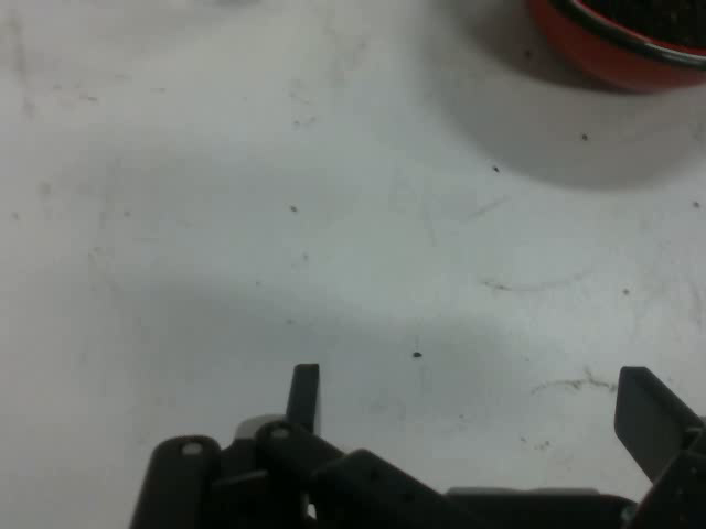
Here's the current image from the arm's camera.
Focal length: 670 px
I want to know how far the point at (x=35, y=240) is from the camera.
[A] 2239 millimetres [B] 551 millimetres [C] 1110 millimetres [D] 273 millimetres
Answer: [D]
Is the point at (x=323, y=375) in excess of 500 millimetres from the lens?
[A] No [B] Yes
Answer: [A]
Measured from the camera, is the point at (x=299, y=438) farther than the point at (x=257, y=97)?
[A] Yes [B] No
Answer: [B]
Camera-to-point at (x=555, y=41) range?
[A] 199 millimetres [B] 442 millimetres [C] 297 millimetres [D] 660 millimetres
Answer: [C]
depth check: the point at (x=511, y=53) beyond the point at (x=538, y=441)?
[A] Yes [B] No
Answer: [A]
